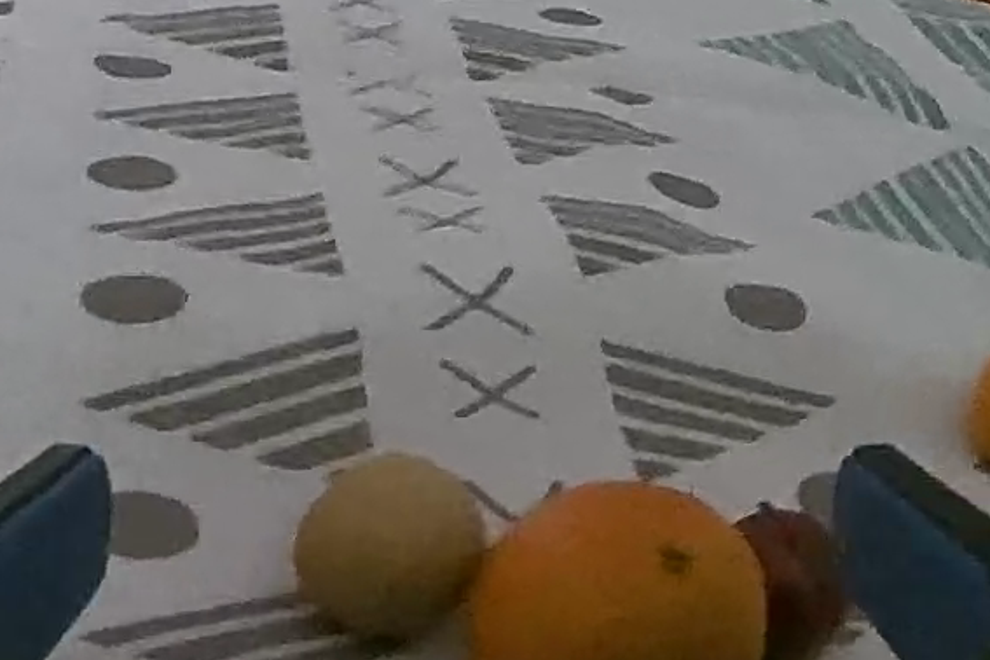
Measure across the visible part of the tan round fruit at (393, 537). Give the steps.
Actual span ≈ 2.8 cm
Opposite edges: (346, 632), (431, 462)
Span in the image = √((431 − 346)² + (632 − 462)²) = 190 px
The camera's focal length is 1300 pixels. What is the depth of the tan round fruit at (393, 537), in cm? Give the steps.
Distance from the camera = focal length × actual span ÷ span in the image = 1300 × 2.8 ÷ 190 = 19.2 cm
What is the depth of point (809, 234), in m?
0.30
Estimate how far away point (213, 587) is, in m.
0.18
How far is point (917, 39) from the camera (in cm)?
43.5
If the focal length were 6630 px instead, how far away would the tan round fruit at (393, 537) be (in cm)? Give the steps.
Distance from the camera = focal length × actual span ÷ span in the image = 6630 × 2.8 ÷ 190 = 97.7 cm
